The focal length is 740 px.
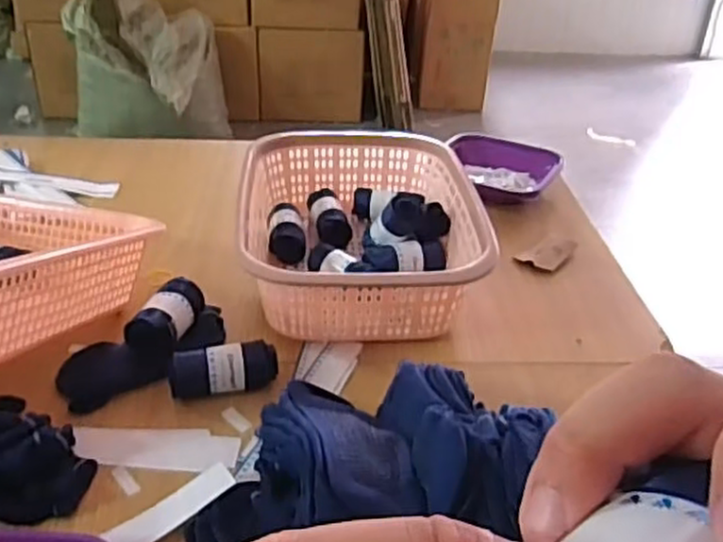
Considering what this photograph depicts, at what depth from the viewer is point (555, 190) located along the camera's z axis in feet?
3.778

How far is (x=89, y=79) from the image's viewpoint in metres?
2.731

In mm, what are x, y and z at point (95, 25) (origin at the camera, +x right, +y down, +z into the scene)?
(-942, -872, 2622)

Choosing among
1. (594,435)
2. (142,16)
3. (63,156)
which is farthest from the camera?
(142,16)

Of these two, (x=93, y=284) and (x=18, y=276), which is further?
(x=93, y=284)

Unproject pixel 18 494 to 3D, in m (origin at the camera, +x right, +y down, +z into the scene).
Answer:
(-0.271, 0.177, 0.585)

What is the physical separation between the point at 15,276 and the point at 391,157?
55.7 centimetres

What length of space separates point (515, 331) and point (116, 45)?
2.305m

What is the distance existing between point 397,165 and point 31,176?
0.530 meters

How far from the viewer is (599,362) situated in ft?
2.552

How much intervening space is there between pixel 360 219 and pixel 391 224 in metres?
0.137

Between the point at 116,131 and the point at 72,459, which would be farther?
the point at 116,131

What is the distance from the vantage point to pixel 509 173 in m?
1.129

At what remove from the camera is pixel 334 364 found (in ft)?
2.495

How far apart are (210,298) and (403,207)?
25.0cm

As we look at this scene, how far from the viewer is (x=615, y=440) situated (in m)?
0.167

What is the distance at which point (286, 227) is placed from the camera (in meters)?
0.911

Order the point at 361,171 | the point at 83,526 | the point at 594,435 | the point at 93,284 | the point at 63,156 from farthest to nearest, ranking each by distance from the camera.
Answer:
the point at 63,156 > the point at 361,171 > the point at 93,284 > the point at 83,526 > the point at 594,435

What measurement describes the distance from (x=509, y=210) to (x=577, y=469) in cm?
93.1

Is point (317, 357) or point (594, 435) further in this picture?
point (317, 357)

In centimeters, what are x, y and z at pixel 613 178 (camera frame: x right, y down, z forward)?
(96.2, -35.0, 281.5)

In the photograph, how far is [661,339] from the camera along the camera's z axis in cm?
82.0

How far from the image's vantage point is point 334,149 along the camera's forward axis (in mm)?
1026
